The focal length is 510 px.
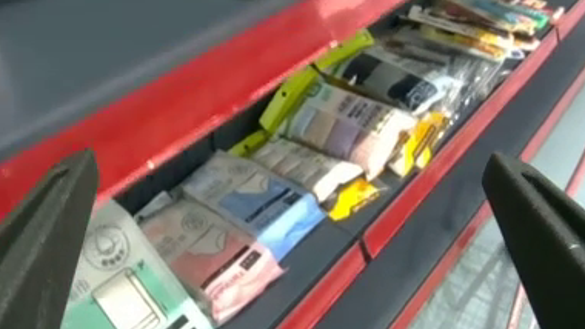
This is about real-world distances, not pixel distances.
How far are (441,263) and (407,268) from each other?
0.289 feet

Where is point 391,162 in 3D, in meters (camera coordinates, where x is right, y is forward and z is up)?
(0.157, 0.819, 0.002)

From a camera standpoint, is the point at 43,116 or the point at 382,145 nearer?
the point at 43,116

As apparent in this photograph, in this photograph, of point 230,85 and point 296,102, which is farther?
point 296,102

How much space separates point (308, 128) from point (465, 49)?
1.475 ft

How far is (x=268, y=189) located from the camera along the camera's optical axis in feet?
2.402

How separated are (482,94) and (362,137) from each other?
1.106 ft

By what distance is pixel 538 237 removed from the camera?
10.9cm

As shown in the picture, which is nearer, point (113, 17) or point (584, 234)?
point (584, 234)

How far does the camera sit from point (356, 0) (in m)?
0.377

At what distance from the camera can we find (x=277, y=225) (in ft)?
2.235

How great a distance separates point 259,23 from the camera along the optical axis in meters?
0.307

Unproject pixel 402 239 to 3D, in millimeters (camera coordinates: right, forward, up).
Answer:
(258, 1206, -177)

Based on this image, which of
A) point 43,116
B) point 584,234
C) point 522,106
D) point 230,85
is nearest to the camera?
point 584,234

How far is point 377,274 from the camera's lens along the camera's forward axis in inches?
44.47

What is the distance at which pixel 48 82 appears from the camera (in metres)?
0.252

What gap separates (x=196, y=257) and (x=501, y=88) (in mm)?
712

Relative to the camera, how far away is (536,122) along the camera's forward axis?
1.579 metres

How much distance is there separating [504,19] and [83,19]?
3.523 ft

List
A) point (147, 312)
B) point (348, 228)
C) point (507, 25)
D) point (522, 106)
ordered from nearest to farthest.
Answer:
point (147, 312) → point (348, 228) → point (507, 25) → point (522, 106)

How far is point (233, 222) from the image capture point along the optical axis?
0.683 m

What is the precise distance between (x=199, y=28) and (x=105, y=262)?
1.125 feet

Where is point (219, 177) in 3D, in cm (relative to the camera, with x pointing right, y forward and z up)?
(-10.9, 75.5, -2.1)
